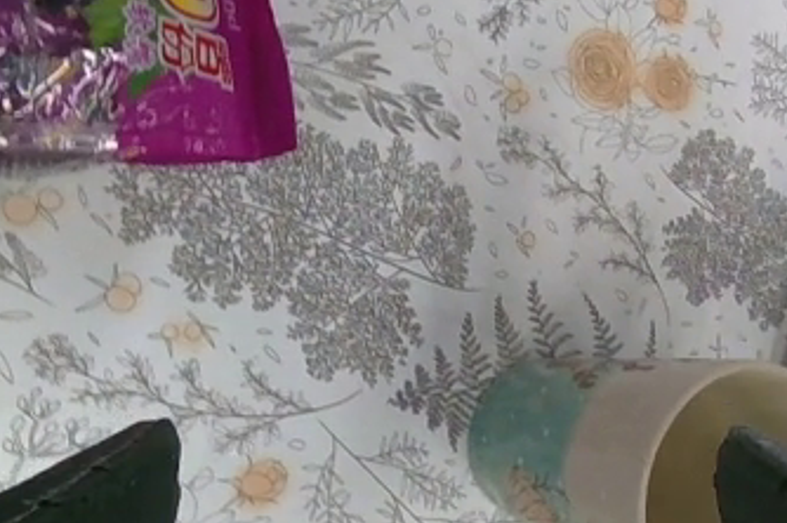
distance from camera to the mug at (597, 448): 317mm
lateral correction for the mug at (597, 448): right by 52mm
